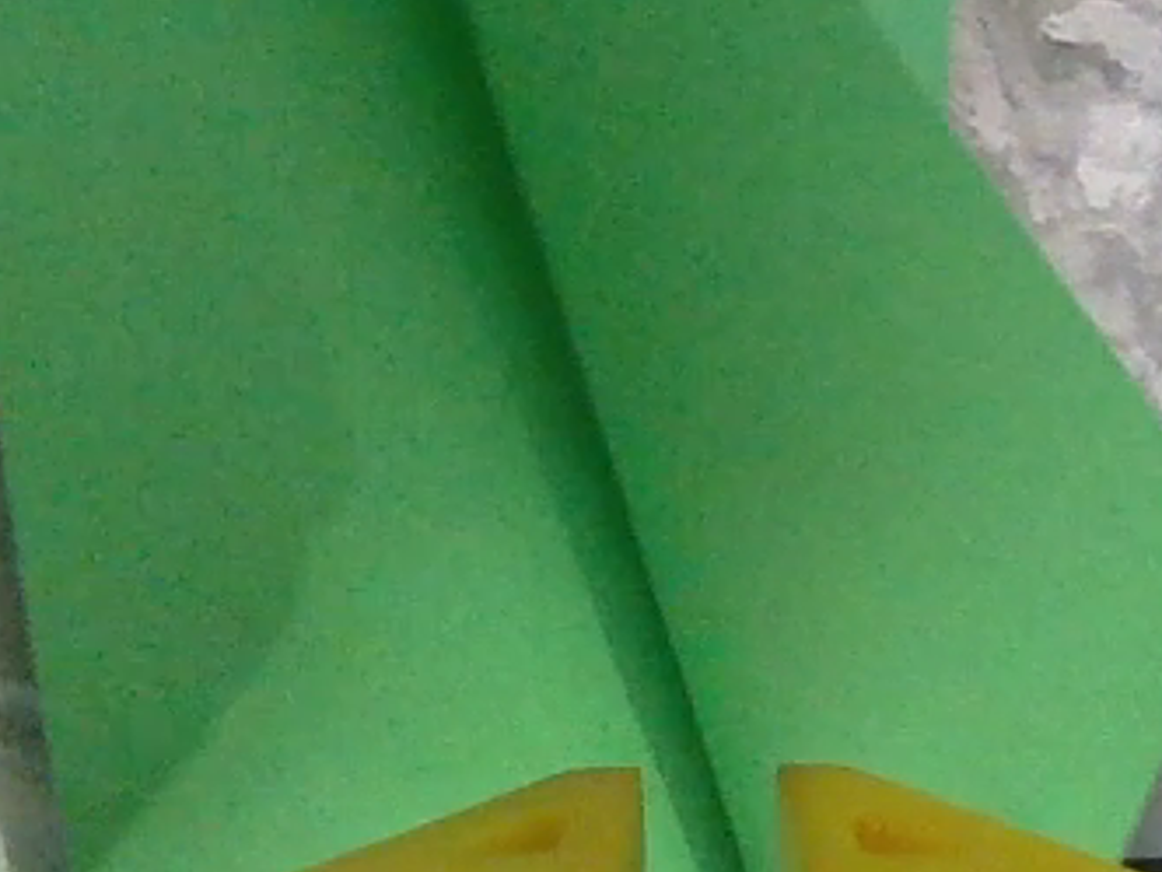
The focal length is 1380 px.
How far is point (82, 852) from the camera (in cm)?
9.4
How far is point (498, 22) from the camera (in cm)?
9.5
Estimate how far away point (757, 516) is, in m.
0.109
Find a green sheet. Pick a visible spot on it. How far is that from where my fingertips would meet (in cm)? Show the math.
Where the fingertips would meet: pixel (705, 844), depth ≈ 9.3 cm
Green sheet: pixel (533, 351), depth ≈ 11.2 cm
Forward = object depth − fingertip depth = 11.2 − 9.3 = 1.9 cm
Right of the fingertips ≈ -1.4 cm
Down from the fingertips ≈ -3.3 cm
Distance = √(forward² + right² + down²) = √(1.9² + (-1.4)² + (-3.3)²) = 4.1 cm
